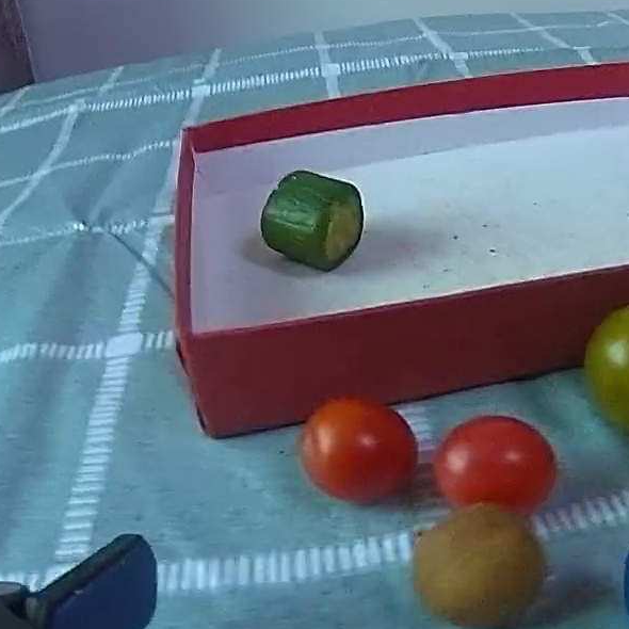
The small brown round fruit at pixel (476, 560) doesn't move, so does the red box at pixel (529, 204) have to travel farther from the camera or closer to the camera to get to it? closer
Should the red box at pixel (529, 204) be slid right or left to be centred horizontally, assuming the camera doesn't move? left
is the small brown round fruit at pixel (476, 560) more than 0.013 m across yes
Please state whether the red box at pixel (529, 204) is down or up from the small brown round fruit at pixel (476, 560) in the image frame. up
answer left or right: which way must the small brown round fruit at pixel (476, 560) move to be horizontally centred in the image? left
